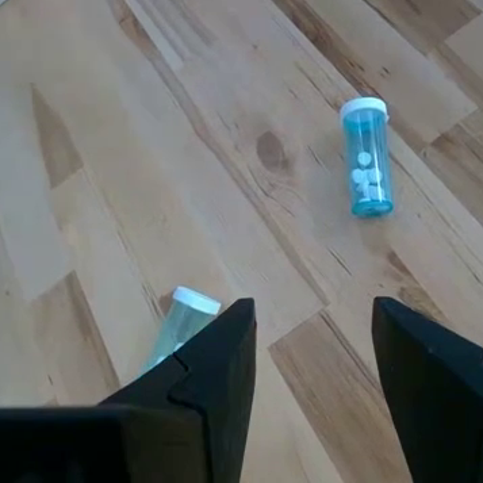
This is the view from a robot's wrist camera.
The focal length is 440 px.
Turned a quarter turn clockwise, would the bottle at pixel [365, 110] sit above the white cap at pixel [194, 299] in the picture?
Answer:
no
With y growing downward, would a filter keeping objects whose y is smaller than the y of the bottle at pixel [365, 110] keep the white cap at pixel [194, 299]?
Answer:
no
If you read the photo like a line of English text, does the bottle at pixel [365, 110] come before or after the middle?
Answer:
after
If the white cap at pixel [194, 299] were moved to the opposite side of the gripper, would it then be to the right of the gripper from the camera's view?
Answer:
yes
